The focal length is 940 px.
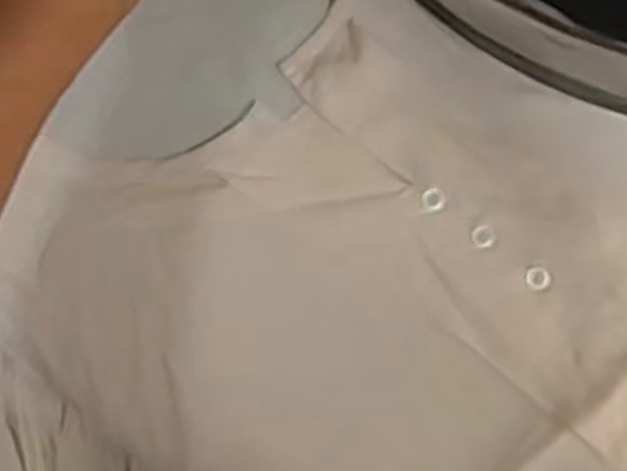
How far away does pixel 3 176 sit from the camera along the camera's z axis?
1.055 ft

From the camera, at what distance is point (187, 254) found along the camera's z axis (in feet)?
1.31

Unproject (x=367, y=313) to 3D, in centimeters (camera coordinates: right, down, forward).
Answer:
(2.2, 3.3, 40.2)

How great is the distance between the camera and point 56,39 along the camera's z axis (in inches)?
12.96

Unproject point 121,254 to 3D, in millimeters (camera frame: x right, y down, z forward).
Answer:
(-84, 8, 403)

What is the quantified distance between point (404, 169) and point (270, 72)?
7.2cm

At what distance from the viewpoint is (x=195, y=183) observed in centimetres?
40.3

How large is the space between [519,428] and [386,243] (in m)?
0.09

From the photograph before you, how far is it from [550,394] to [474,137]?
111 millimetres

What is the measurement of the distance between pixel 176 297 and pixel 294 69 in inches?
4.38

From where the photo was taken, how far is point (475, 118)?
40.5 centimetres

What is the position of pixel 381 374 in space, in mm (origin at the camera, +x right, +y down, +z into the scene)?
(28, 58, 401)

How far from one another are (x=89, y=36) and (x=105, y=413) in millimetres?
168

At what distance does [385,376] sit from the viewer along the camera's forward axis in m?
0.40

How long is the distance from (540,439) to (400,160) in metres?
0.13

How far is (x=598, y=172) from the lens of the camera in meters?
0.40

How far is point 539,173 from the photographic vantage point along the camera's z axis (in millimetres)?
405

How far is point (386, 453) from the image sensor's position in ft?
1.31
